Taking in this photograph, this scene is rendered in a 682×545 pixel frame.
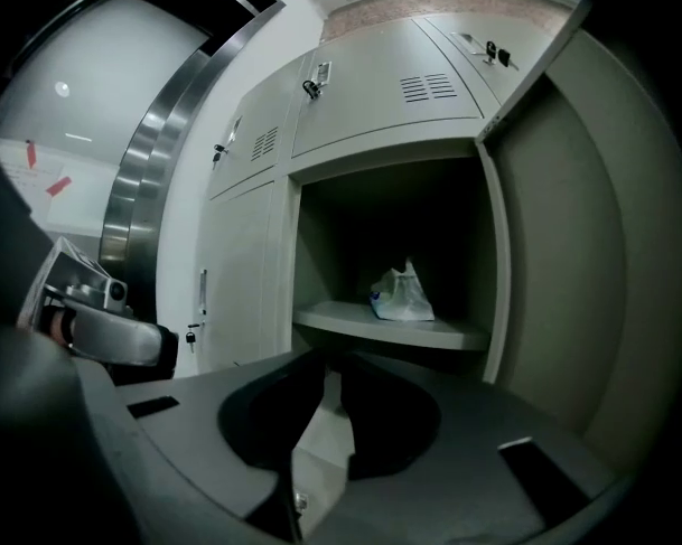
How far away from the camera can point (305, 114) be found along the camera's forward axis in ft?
0.736

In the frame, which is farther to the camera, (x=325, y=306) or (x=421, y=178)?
(x=325, y=306)

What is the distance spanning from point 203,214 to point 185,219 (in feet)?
0.184

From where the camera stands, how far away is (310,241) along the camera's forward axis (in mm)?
326

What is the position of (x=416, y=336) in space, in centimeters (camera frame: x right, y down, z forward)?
(9.4, 8.0, 19.6)

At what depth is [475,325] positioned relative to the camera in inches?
7.69

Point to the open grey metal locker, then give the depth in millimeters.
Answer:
(380, 156), 178 millimeters

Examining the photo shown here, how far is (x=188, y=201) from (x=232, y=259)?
291 millimetres

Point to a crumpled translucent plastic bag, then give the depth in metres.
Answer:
[403,297], 0.252 metres

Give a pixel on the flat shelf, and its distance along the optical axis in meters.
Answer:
(346, 318), 0.250 meters

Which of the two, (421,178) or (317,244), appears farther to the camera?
(317,244)

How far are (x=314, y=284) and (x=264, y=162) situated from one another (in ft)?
0.843

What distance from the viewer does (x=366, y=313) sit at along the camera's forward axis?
0.294m

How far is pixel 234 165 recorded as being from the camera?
311 mm

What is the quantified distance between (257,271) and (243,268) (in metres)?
0.038

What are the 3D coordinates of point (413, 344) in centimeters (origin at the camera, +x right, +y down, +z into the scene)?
(9.1, 9.0, 19.5)

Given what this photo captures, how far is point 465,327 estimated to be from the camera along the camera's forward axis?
0.194 m

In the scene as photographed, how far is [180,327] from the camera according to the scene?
0.341m

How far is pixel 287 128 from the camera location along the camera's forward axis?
240mm
